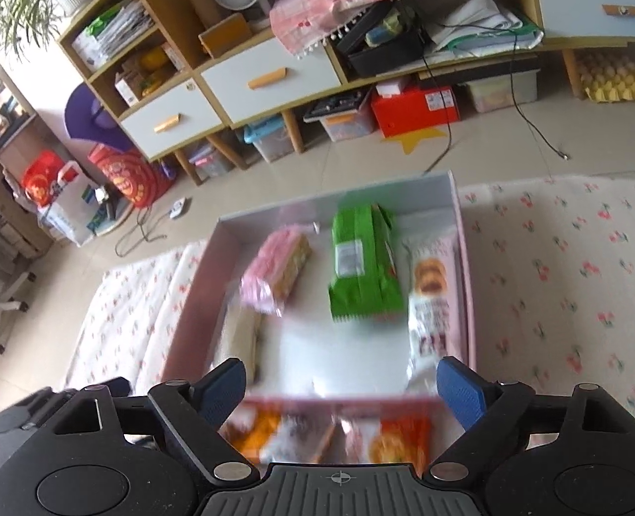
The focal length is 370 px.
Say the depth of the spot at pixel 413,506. 1.8 in.
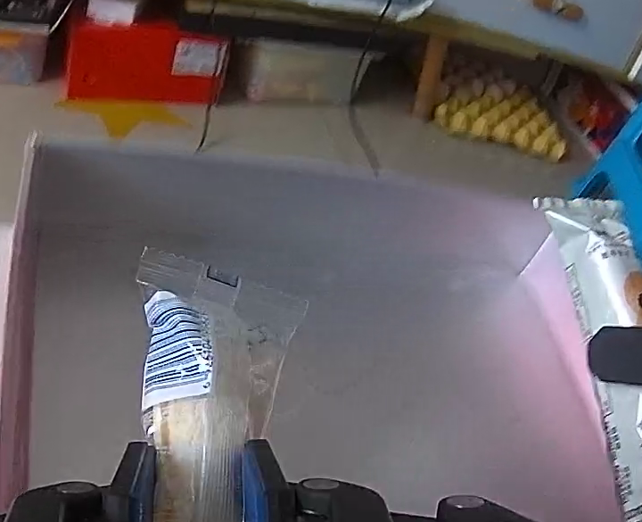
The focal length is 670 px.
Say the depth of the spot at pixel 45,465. 7.1 in.
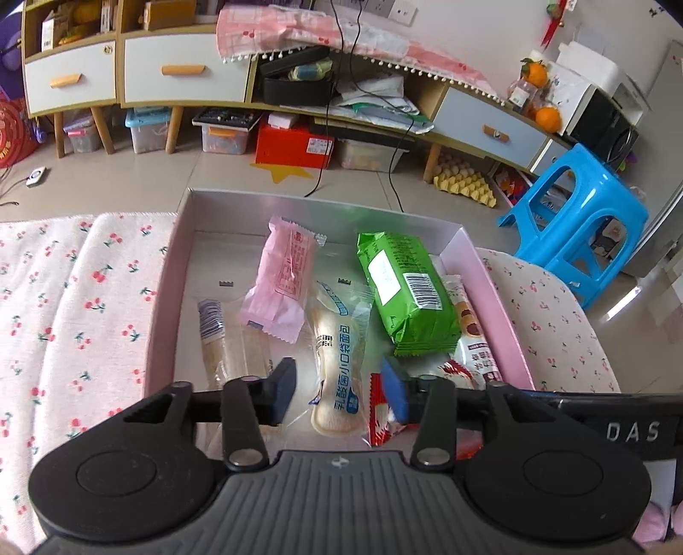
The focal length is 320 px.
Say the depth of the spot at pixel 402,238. 9.8 in.
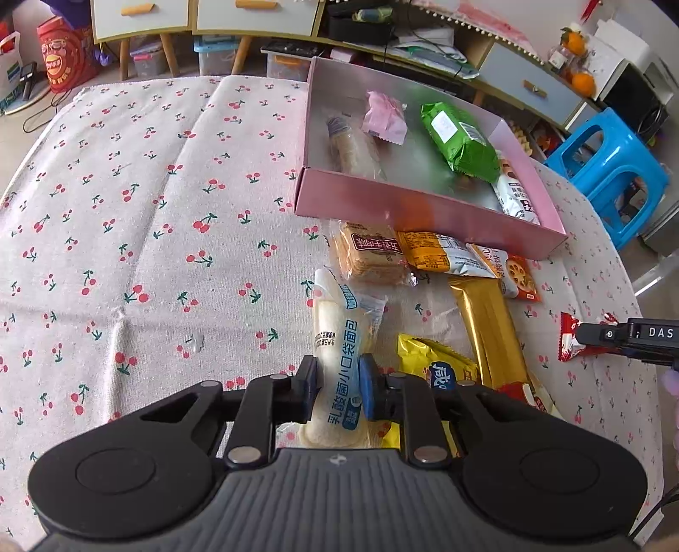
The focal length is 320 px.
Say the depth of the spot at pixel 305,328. 7.2 in.
